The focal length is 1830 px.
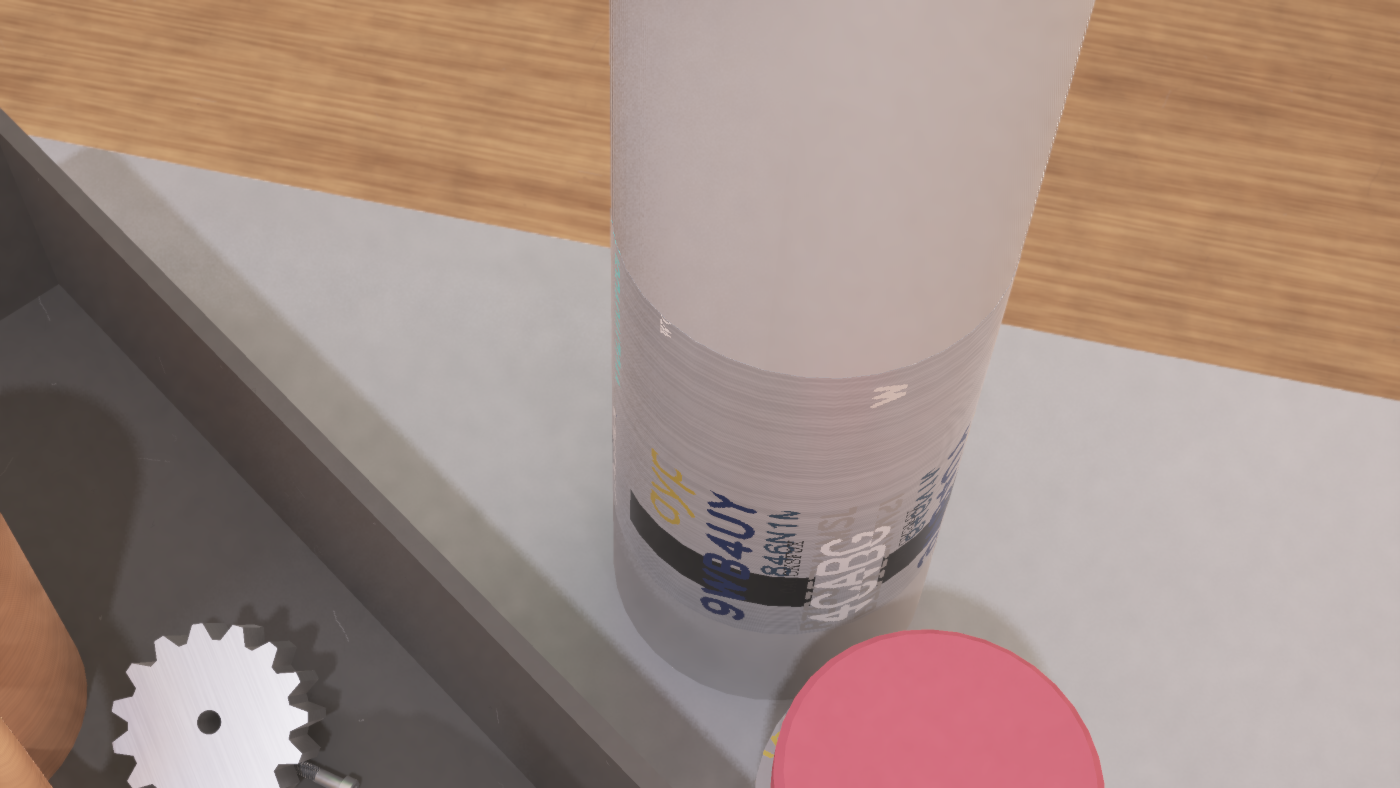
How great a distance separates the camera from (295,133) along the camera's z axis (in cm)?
172.1

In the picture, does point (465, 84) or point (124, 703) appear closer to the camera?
point (124, 703)

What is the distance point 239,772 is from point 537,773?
74 millimetres

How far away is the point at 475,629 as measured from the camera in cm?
42.8

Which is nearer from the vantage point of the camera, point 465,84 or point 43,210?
point 43,210

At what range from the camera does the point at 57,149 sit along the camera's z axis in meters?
0.59

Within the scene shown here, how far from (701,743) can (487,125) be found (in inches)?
51.59

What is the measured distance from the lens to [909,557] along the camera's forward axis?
45.3cm

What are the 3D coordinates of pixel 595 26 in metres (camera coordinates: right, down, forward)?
(-0.103, -0.363, 1.812)

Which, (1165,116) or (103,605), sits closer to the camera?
(103,605)

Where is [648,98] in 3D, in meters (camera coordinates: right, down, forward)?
(-0.009, -0.053, 0.326)

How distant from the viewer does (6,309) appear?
55.0cm

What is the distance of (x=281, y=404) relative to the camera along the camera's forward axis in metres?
0.45

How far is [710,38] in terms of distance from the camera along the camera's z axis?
0.30 m

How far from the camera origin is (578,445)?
53.8 cm

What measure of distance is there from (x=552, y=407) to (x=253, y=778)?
5.79 inches

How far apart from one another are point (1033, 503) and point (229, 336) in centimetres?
24.5
